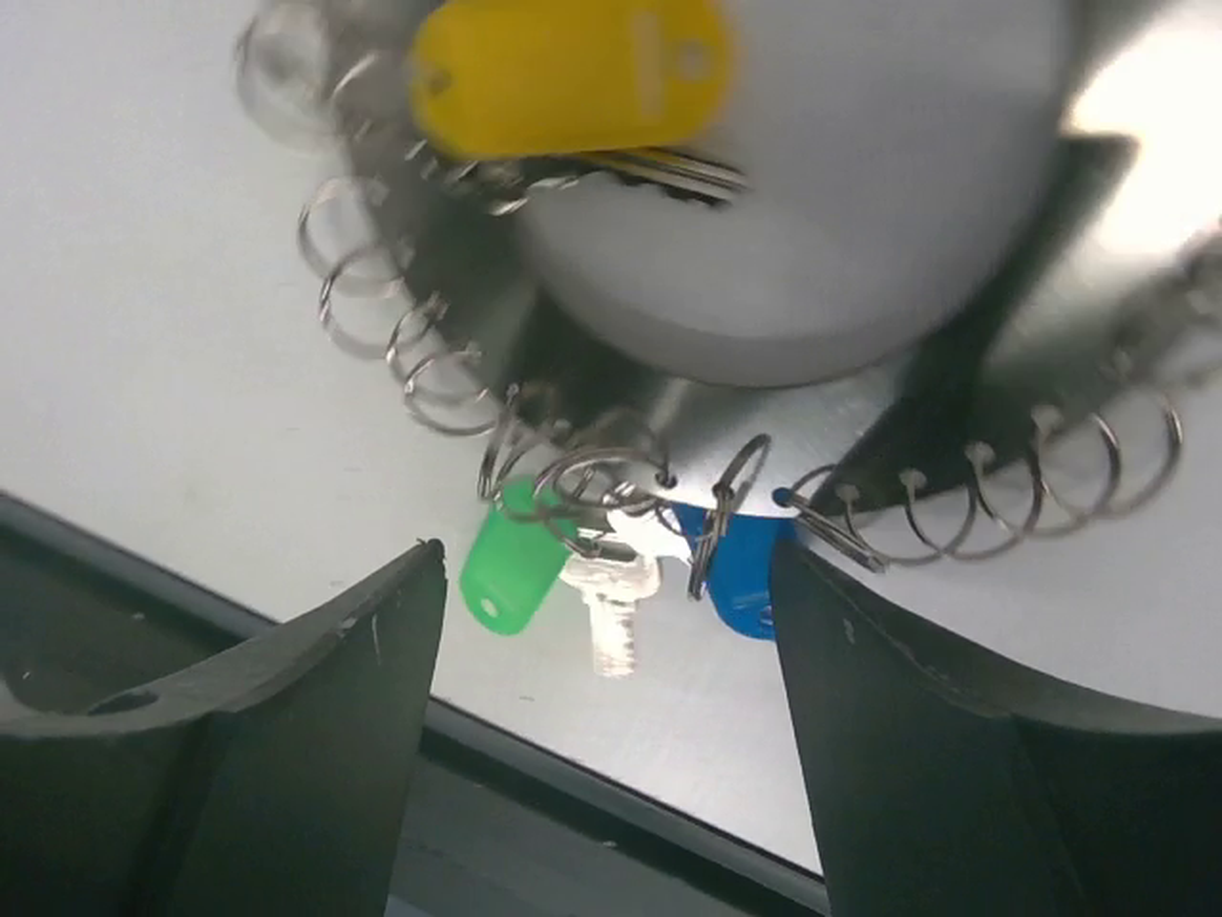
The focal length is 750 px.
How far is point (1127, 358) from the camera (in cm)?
11.2
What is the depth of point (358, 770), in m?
0.098
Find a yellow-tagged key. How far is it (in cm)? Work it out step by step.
Pixel: (516, 77)
Opposite edges: (411, 80), (730, 80)
Span in the image = 730 - 411 = 319 px
Real span ≈ 5.0 cm
Distance from the camera = focal length × real span / span in the image = 750 × 5.0 / 319 = 11.8 cm
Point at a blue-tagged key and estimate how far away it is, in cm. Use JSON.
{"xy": [739, 577], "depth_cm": 15.6}
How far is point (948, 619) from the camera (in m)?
0.152
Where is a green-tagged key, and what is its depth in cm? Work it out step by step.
Pixel: (516, 562)
Opposite edges: (476, 538), (557, 579)
Span in the image = √((557 - 476)² + (579 - 538)²) = 91 px
Real span ≈ 2.1 cm
Distance from the camera = focal length × real span / span in the image = 750 × 2.1 / 91 = 17.3 cm
